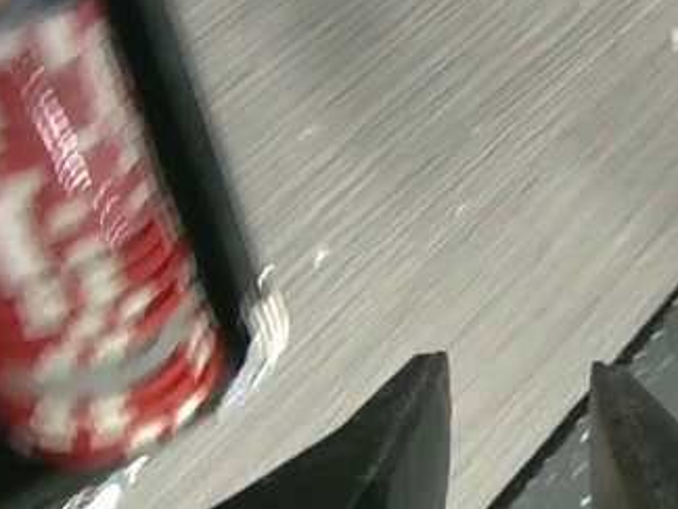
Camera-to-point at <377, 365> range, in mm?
268 millimeters.

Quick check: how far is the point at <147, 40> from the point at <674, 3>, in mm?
205 millimeters.

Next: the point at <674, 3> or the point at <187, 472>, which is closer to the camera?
The point at <187, 472>.

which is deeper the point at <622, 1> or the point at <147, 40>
The point at <622, 1>.

